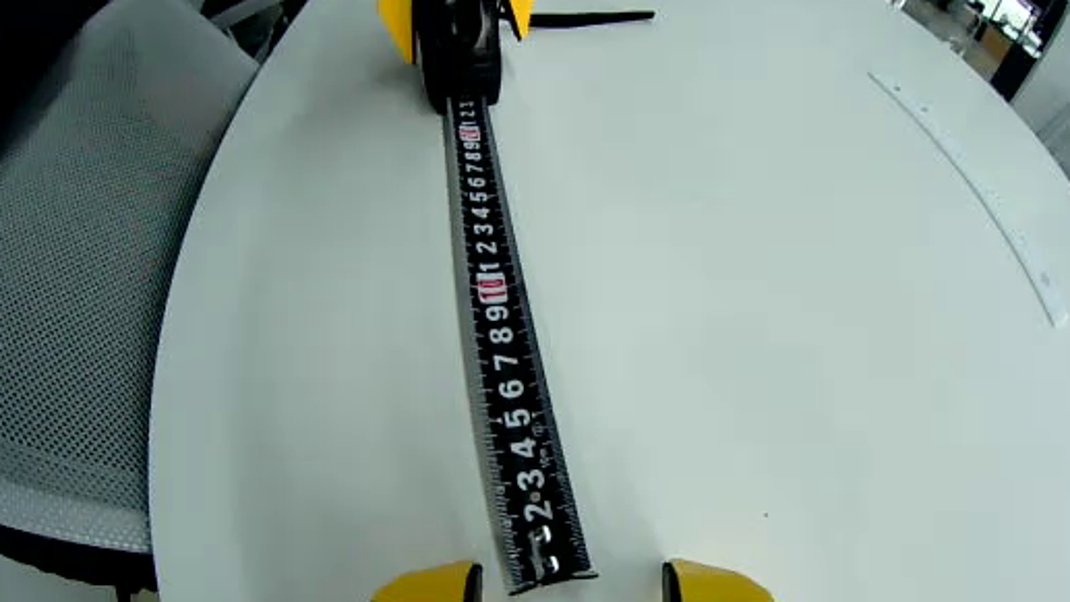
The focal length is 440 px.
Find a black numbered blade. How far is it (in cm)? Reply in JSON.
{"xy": [539, 532], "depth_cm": 11.9}
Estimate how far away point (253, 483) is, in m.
0.130
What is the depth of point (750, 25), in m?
0.300
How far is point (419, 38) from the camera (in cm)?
18.2
